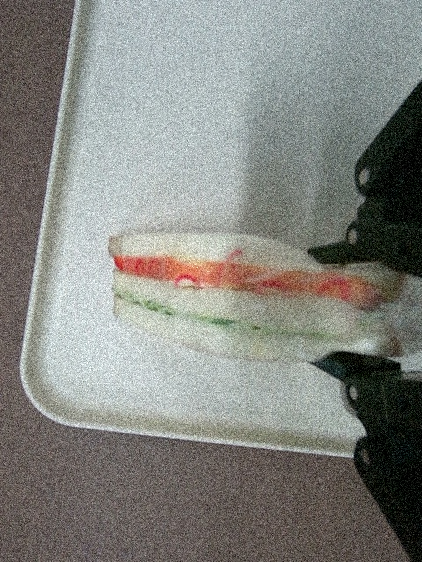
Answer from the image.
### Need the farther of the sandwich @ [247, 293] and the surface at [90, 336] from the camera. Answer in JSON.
{"value": "surface at [90, 336]"}

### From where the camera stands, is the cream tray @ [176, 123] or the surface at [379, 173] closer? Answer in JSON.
{"value": "surface at [379, 173]"}

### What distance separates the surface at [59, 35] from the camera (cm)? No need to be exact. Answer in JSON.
{"value_cm": 20}

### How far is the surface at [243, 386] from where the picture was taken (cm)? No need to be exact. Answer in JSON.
{"value_cm": 21}

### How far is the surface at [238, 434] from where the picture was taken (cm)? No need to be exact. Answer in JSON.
{"value_cm": 21}

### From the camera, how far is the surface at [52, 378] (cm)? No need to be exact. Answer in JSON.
{"value_cm": 20}

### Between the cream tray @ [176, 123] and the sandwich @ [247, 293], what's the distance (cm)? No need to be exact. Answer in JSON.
{"value_cm": 13}

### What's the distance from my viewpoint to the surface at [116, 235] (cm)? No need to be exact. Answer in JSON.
{"value_cm": 20}

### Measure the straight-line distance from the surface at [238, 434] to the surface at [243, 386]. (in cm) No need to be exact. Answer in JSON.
{"value_cm": 3}

